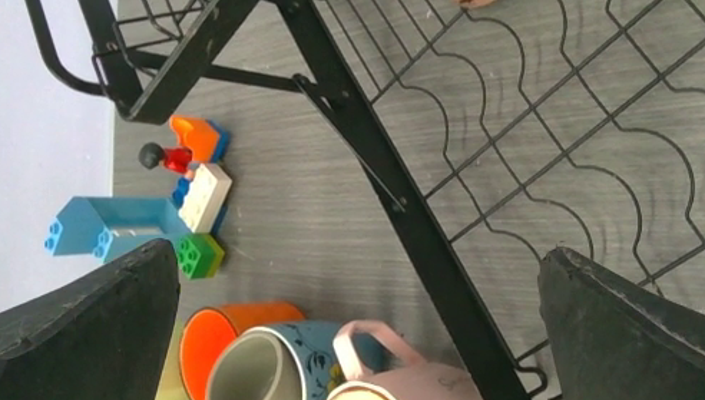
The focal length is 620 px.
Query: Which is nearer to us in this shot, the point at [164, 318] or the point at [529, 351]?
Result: The point at [164, 318].
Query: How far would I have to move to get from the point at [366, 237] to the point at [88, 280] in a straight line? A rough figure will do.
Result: About 16 in.
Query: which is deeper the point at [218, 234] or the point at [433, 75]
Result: The point at [218, 234].
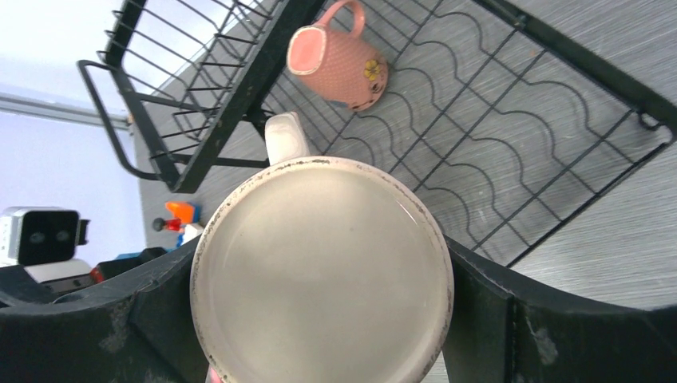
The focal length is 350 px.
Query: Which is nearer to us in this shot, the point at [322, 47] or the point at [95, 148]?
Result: The point at [322, 47].
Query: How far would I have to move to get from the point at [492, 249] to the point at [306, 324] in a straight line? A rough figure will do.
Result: About 13 in.
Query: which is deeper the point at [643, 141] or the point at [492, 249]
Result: The point at [492, 249].
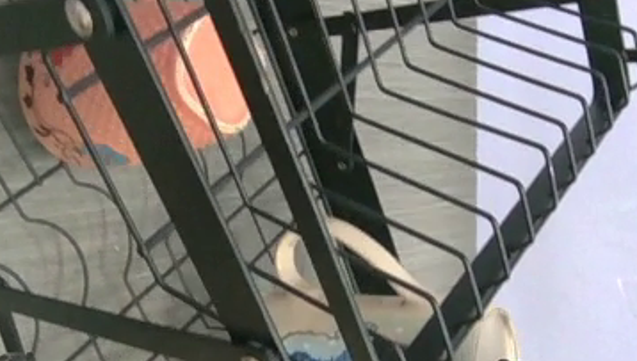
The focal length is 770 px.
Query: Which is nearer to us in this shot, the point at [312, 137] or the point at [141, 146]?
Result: The point at [141, 146].
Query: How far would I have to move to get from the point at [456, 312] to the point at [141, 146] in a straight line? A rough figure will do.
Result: About 5 in.
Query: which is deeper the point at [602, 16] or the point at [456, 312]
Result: The point at [602, 16].
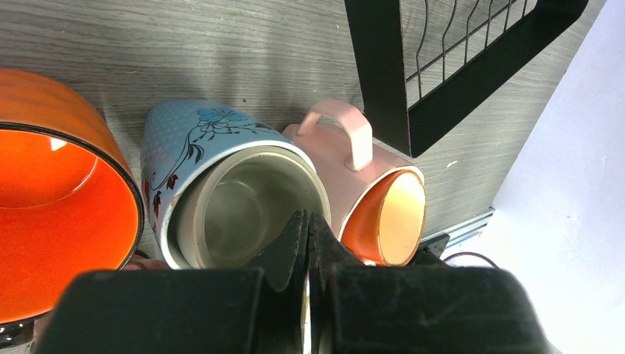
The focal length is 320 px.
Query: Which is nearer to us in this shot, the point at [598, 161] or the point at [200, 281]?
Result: The point at [200, 281].
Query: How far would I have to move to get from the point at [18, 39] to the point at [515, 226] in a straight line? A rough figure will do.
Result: About 34 in.
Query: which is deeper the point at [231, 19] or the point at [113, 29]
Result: The point at [231, 19].
